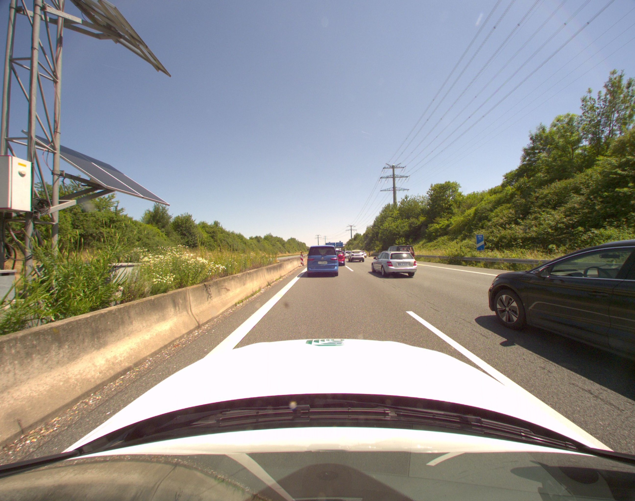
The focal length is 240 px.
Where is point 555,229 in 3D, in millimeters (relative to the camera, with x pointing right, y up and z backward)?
(16325, 1368, -16578)

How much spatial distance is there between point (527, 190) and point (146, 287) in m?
32.4

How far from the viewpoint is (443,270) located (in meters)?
16.8

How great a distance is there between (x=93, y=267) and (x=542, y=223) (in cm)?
2540

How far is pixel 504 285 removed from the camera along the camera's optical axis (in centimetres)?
476

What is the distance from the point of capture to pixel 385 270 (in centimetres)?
1325

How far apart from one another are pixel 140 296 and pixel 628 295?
6541 millimetres

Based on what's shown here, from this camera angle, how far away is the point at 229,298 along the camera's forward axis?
657 cm

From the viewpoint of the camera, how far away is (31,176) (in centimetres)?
288

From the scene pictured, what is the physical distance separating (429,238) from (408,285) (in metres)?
34.7

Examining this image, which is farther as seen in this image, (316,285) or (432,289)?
(316,285)

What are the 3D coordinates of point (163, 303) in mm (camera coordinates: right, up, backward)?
(-2689, -914, -4030)

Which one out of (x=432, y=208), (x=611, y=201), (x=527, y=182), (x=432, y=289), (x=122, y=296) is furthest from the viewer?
(x=432, y=208)

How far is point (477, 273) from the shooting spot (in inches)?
560

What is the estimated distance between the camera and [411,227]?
5109 cm

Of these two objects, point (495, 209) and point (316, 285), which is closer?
point (316, 285)

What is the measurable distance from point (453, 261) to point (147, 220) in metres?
47.3

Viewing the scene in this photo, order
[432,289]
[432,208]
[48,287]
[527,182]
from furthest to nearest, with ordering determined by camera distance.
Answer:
[432,208], [527,182], [432,289], [48,287]

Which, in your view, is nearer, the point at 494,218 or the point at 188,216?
the point at 494,218

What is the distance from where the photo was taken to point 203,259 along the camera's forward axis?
19.8 feet

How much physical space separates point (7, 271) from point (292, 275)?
1307cm

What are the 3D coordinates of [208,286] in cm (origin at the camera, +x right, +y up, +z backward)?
(-267, -88, -562)

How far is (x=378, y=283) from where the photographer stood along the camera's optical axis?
10.8 meters
